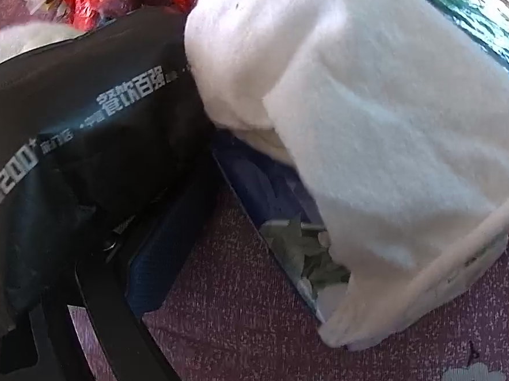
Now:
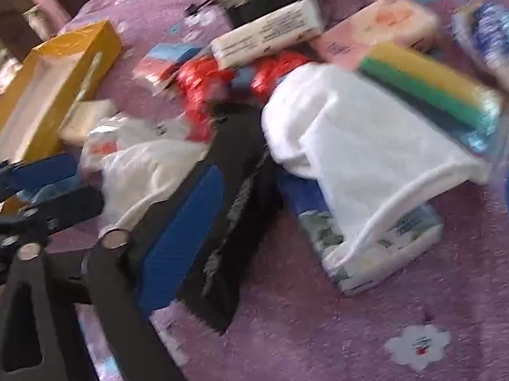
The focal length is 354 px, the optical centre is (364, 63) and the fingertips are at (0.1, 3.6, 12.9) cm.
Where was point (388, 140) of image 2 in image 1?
[448, 114]
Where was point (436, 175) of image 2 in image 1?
out of view
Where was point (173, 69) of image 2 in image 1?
out of view
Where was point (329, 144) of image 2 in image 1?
[330, 123]
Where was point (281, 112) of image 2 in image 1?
[221, 31]
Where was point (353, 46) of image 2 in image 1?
out of view
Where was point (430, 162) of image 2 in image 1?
out of view
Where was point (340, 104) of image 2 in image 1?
[348, 30]
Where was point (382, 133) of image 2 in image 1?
[435, 97]
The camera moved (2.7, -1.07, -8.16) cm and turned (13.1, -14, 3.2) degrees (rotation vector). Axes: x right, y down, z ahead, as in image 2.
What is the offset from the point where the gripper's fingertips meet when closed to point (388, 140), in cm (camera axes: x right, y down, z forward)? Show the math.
In image 1: (448, 114)
Lens distortion: small
Without the rotation = (448, 114) rotated by (-13.1, 14, -3.2) degrees = (562, 203)
Disparity in x = 562 - 388 = 174 px
Pixels from centre = 562 - 364 = 198 px
Depth = (focal length * move right - pixels from centre * move ahead) / disparity = (354 * 2.7 - 198 * (-8.16)) / 174 = (955.8 - (-1615.68)) / 174 = 2571.48 / 174 = 14.8 cm
Right of the camera = (x - centre x) * depth / focal length = (388 - 364) * 14.8 / 354 = 1.0 cm
Down from the camera = (y - centre y) * depth / focal length = (140 - 63) * 14.8 / 354 = 3.2 cm
From the fingertips = (right, down, depth) - fingertips = (1.0, 3.2, 14.8) - (0.1, 3.6, 12.9) = (0.9, -0.4, 1.9) cm
Between the fingers? no
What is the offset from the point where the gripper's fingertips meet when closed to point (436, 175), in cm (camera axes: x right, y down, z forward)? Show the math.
In image 1: out of view, so can't triangulate
Estimated depth ≈ 13.1 cm
Right of the camera ≈ 2.8 cm
Down from the camera ≈ 4.4 cm
From the fingertips = (right, down, depth) - fingertips = (2.8, 4.4, 13.1) - (0.1, 3.6, 12.9) = (2.7, 0.8, 0.2) cm
Between the fingers? maybe
